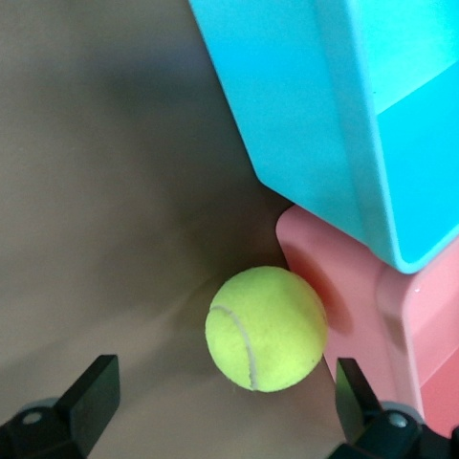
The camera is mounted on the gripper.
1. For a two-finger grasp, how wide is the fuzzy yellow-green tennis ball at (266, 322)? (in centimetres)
About 6.3 cm, judging by the image.
